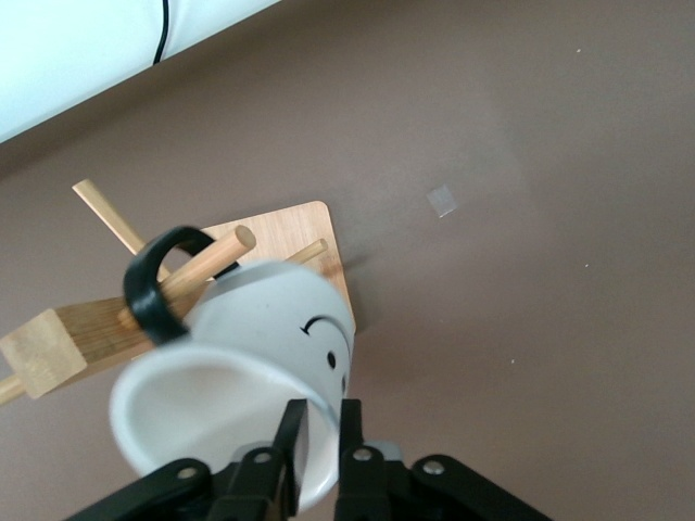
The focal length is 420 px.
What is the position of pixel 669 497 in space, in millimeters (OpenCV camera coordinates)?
(348, 254, 458)

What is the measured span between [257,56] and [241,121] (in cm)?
7.4

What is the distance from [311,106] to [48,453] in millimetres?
528

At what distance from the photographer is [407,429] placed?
47.6 cm

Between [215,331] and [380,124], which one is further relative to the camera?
[380,124]

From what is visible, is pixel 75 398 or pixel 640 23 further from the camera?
pixel 75 398

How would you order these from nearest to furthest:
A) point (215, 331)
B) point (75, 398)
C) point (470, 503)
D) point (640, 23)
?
point (470, 503) < point (215, 331) < point (640, 23) < point (75, 398)

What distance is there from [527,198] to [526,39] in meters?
0.171

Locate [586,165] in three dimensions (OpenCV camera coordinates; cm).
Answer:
(25.5, -10.8, 45.2)

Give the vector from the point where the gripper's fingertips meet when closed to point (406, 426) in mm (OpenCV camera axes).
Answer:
(74, 120, 312)

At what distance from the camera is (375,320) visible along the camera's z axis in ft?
1.556

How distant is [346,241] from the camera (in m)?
0.474

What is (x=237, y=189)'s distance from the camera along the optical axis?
1.577 feet

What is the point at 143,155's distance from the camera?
0.487 m

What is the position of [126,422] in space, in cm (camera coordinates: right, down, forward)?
(-8.3, 5.8, 15.5)

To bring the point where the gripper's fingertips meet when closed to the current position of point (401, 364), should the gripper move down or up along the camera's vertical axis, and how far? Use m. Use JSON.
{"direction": "down", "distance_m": 0.049}

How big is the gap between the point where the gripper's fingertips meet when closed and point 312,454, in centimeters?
2.5

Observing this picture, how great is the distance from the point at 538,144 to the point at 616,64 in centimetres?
11.7

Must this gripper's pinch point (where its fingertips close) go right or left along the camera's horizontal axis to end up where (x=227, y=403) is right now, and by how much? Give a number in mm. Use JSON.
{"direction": "left", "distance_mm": 47}

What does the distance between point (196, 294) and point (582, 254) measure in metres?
0.426

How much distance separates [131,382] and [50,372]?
0.029m

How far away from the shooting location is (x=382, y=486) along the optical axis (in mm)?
100

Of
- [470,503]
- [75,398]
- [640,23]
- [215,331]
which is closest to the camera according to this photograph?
[470,503]

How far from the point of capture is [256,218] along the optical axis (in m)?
0.470

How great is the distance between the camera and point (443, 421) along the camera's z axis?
0.473 meters

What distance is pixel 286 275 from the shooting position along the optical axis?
0.195 meters

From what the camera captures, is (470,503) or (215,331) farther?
(215,331)
